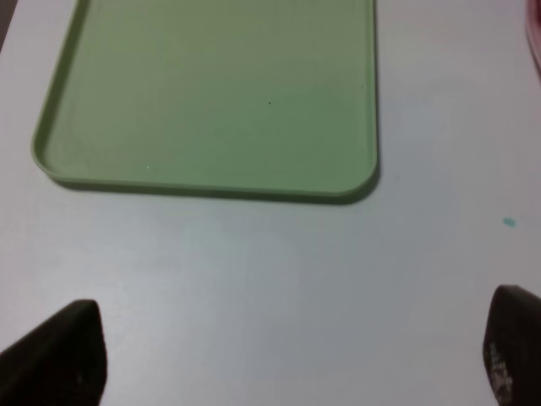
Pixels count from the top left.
In a straight line, how far is the tray at (235, 97) from the fingertips?
A: 6.9 centimeters
B: 31.5 centimeters
C: 67.2 centimeters
D: 14.8 centimeters
B
